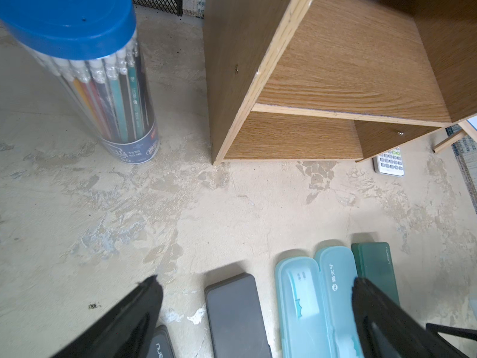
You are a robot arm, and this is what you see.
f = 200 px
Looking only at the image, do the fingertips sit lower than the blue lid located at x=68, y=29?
Yep.
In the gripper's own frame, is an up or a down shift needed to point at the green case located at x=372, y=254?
Down.
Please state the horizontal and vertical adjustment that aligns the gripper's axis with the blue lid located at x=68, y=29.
Left 103 millimeters, up 105 millimeters.
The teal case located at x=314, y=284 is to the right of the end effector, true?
Yep.
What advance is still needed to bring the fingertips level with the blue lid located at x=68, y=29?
Approximately 66 millimeters.
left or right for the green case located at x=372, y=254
Right.
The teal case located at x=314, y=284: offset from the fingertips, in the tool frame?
Right 87 millimeters, down 199 millimeters, forward 146 millimeters.
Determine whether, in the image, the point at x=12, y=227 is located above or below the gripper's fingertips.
Above.
